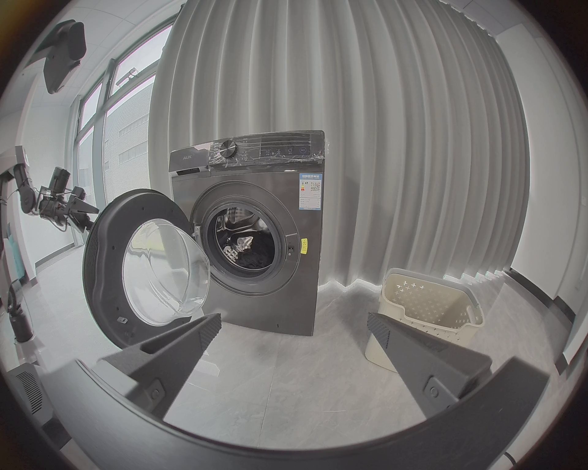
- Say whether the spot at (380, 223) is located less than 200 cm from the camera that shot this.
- Yes.
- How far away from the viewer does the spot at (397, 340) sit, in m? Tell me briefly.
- Along the camera's viewing axis, the spot at (397, 340) is 0.070 m out.
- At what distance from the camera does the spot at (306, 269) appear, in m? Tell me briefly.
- Relative to the camera, the spot at (306, 269) sits at a depth of 0.547 m.
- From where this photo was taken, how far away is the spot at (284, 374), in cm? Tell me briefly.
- The camera sees the spot at (284, 374) at a depth of 50.1 cm.
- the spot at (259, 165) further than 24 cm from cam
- Yes.
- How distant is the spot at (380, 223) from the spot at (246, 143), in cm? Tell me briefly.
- Taking depth into account, the spot at (246, 143) and the spot at (380, 223) are 84.6 cm apart.
